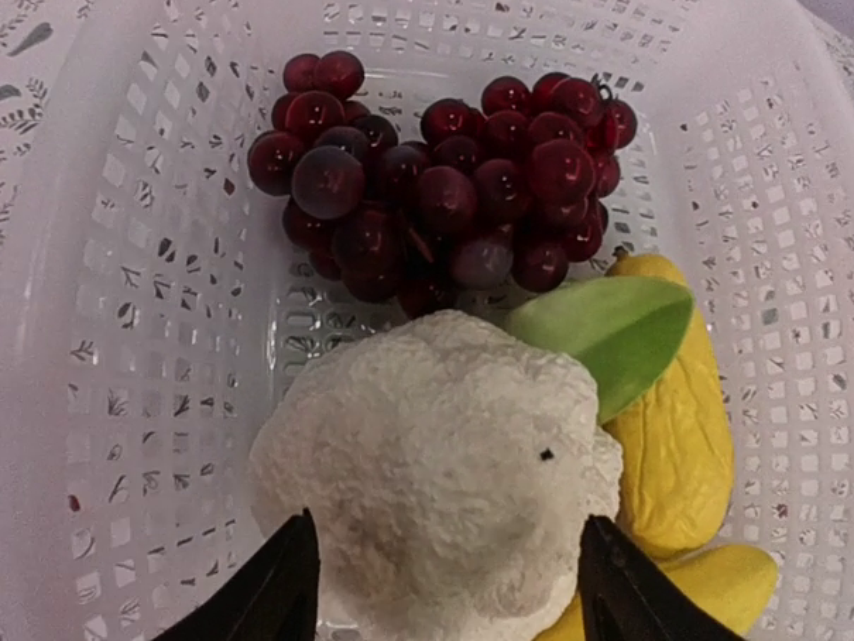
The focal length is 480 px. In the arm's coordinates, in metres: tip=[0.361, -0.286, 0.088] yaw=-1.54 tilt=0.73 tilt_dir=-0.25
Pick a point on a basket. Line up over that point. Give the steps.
Basket: at (164, 315)
Going straight down, the gripper lands at: (443, 533)
Offset right in the picture ≈ -0.072 m
Offset up in the picture ≈ 0.050 m
Picture right, in the arm's axes = (cos(yaw), sin(yaw)) = (cos(-1.54), sin(-1.54)) = (0.031, -1.000)
Picture up, in the arm's axes = (-sin(yaw), cos(yaw)) = (1.000, 0.031)
Move = offset right * picture right + offset up * picture up = -0.072 * (0.031, -1.000) + 0.050 * (1.000, 0.031) = (0.048, 0.074) m
Target = tip + move = (0.361, -0.286) + (0.048, 0.074) = (0.409, -0.212) m
Length of the move = sqrt(0.048^2 + 0.074^2) = 0.088 m
Lined up before moving (within 0.02 m)? 0.088 >= 0.02, so no
